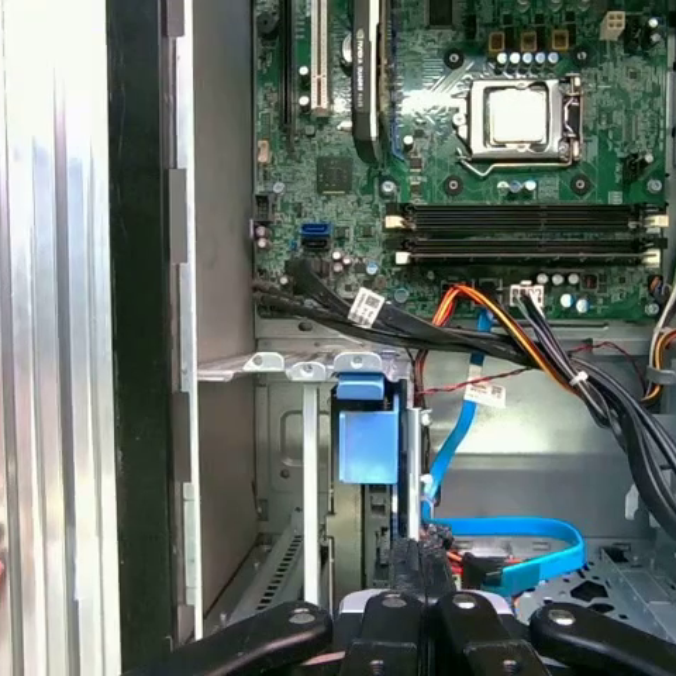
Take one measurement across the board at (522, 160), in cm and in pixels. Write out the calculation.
Physical size ≈ 24.0 cm
Edge pixels: (258, 160), (665, 160)
Apparent size = 665 - 258 = 407 px
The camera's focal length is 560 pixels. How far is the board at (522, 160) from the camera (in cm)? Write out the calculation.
Distance = focal length * physical size / apparent size = 560 * 24.0 / 407 = 33.0 cm
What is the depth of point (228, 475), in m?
0.302
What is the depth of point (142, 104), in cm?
18.1
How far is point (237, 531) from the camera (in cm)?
30.9
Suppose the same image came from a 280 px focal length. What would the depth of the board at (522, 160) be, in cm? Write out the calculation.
Distance = focal length * physical size / apparent size = 280 * 24.0 / 407 = 16.5 cm
